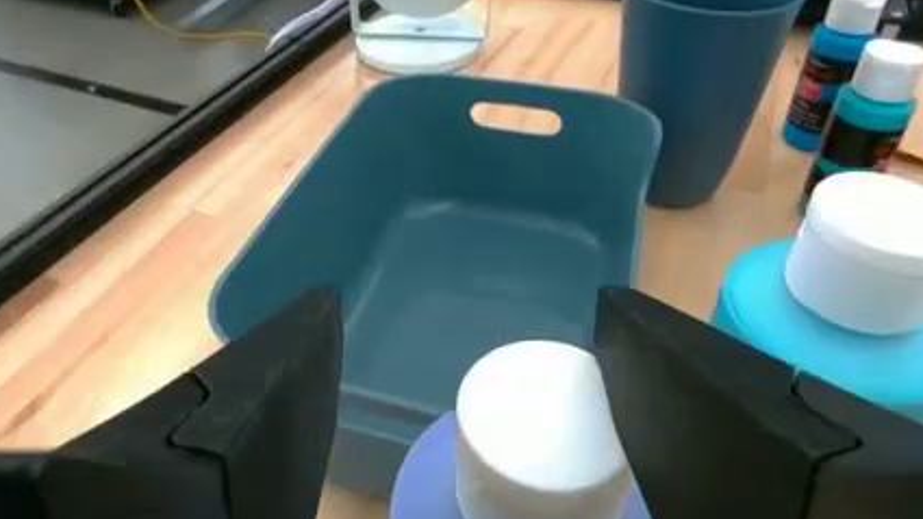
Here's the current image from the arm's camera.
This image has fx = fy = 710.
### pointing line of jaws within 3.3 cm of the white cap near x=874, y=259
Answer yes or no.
no

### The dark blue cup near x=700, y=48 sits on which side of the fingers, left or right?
right

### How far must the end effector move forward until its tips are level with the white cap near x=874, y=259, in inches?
0.9 in

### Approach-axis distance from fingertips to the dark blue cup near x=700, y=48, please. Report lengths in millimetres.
233 mm

